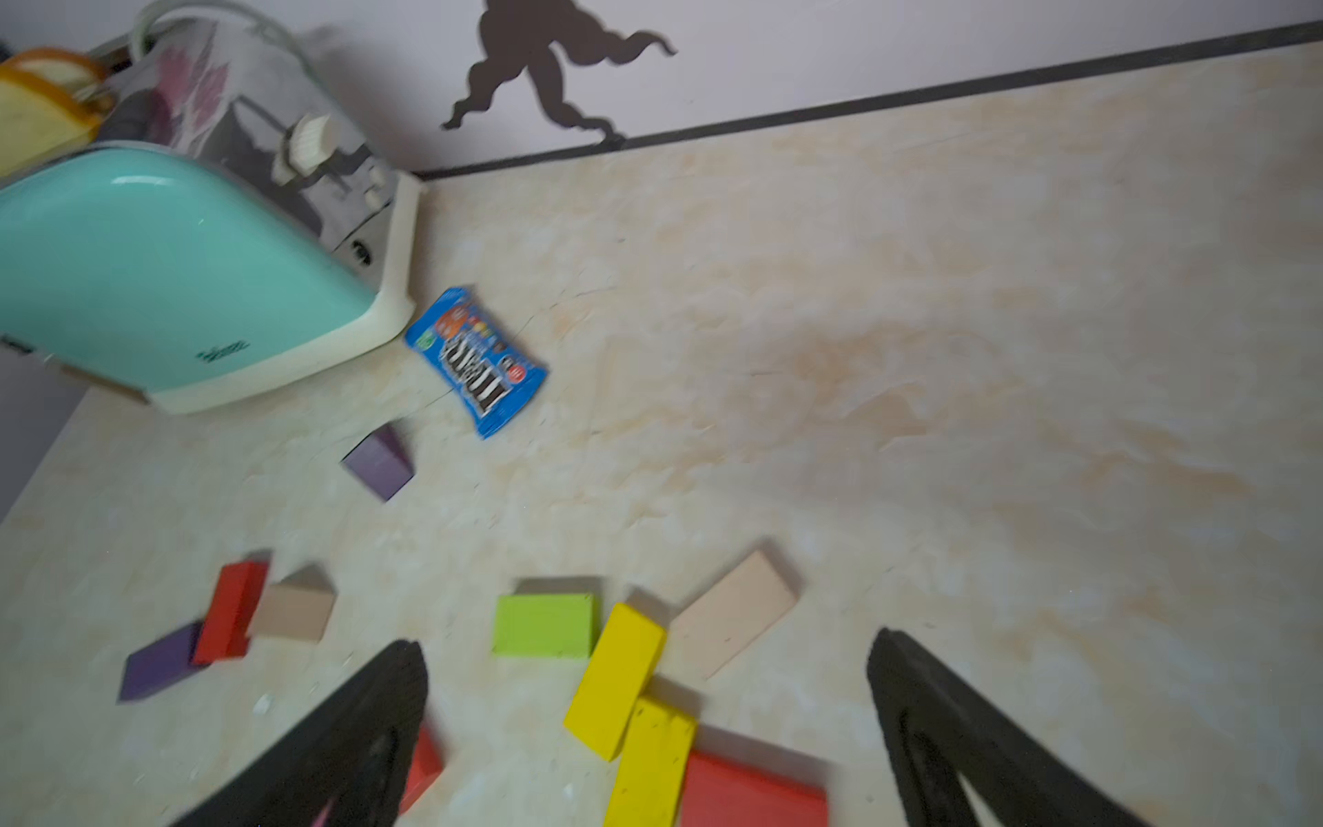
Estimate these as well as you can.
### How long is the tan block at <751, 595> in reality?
0.061 m

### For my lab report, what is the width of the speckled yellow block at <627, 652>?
0.030 m

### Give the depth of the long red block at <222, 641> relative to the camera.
0.315 m

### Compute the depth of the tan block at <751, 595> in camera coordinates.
0.235 m

